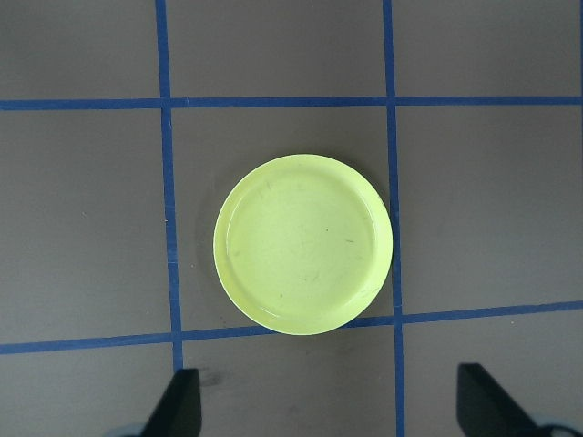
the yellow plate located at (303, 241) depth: 44 centimeters.
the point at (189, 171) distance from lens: 43 centimeters.
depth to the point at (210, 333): 44 centimeters.
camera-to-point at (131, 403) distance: 43 centimeters.
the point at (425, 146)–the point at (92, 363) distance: 42 centimeters.
